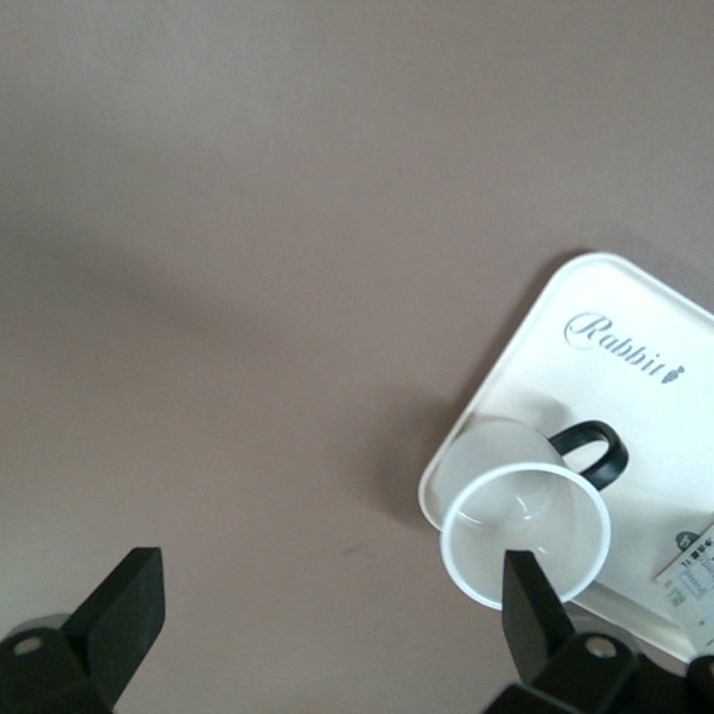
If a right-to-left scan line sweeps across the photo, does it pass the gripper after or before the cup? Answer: After
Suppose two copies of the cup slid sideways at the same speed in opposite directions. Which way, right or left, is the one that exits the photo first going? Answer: Right
